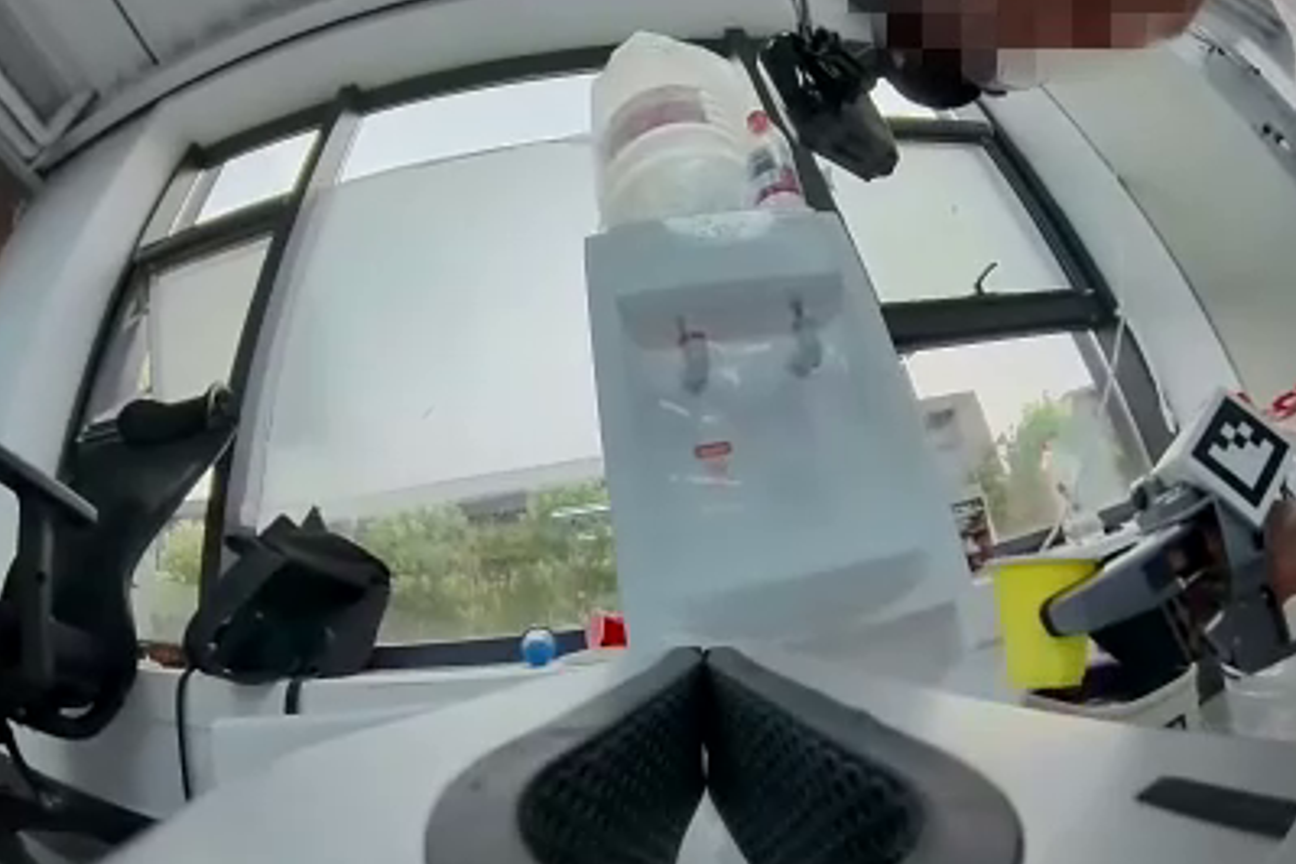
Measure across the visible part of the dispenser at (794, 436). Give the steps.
Physical span ~ 29.3 cm
Endpoints: (606, 455), (920, 424)
Span in pixels = sqrt((920 - 606)**2 + (455 - 424)**2) = 316 px
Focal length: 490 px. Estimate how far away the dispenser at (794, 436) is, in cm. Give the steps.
Depth = focal length * physical span / span in pixels = 490 * 29.3 / 316 = 45.4 cm
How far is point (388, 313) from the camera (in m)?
1.25
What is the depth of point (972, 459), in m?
1.14
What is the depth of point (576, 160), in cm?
151.6
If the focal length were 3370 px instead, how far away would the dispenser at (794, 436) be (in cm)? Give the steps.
Depth = focal length * physical span / span in pixels = 3370 * 29.3 / 316 = 312.5 cm
